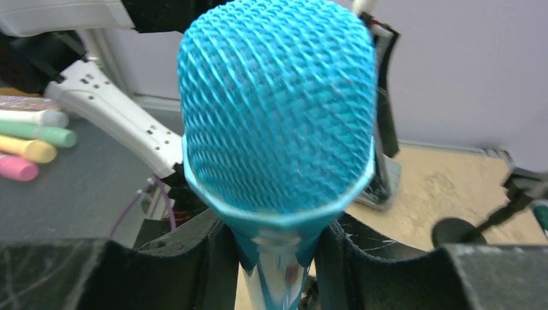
**Is the separation between the blue microphone and the tool tip below 7 centimeters?**
no

